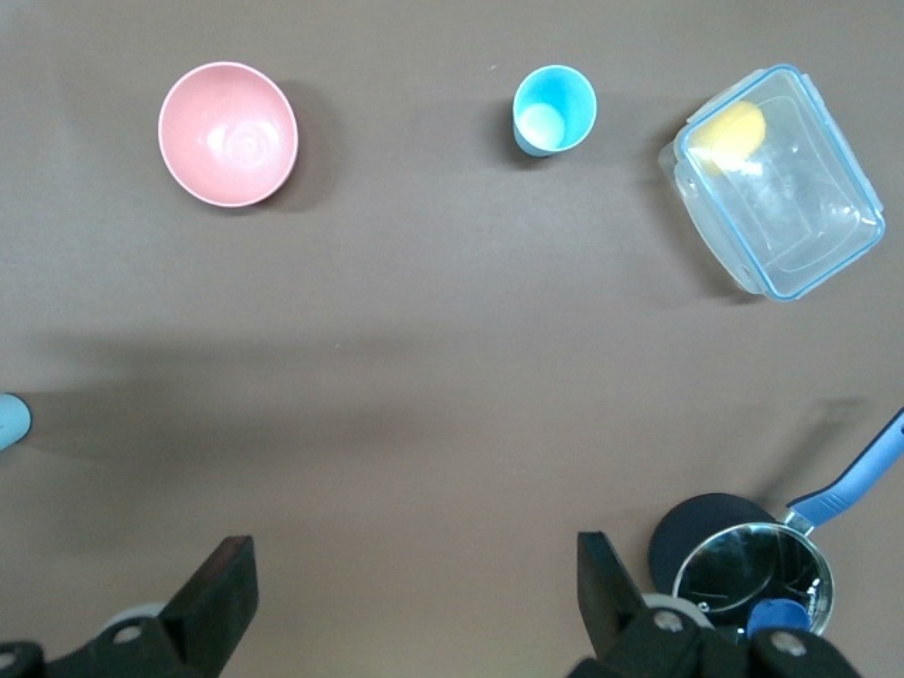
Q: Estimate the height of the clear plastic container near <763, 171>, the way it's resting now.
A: 0.076 meters.
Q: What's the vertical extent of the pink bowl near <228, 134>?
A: 0.044 meters.
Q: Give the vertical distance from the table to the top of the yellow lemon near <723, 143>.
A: 0.071 meters.
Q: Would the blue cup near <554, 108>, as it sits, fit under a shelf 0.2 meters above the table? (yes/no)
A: Yes.
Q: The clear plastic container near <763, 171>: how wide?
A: 0.164 meters.
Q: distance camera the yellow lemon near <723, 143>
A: 0.519 meters.
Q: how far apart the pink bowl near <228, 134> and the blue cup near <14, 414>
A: 0.381 meters.
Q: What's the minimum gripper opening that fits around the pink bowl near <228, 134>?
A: 0.132 meters.
